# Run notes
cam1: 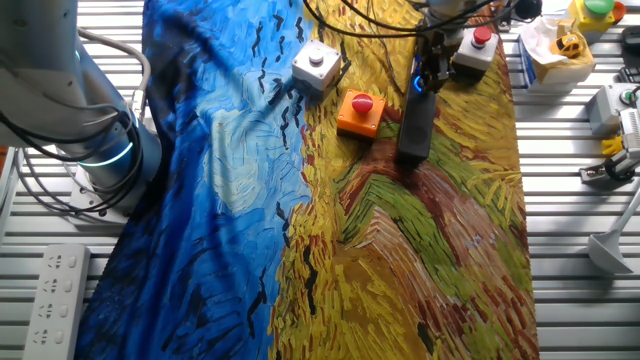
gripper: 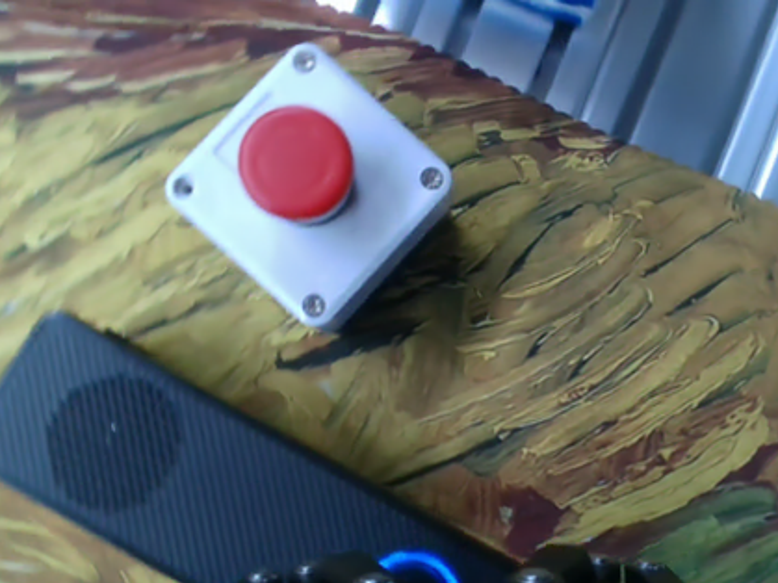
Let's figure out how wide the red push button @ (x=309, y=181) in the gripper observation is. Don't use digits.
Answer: three centimetres
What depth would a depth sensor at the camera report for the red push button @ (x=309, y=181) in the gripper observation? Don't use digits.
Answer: twenty-five centimetres
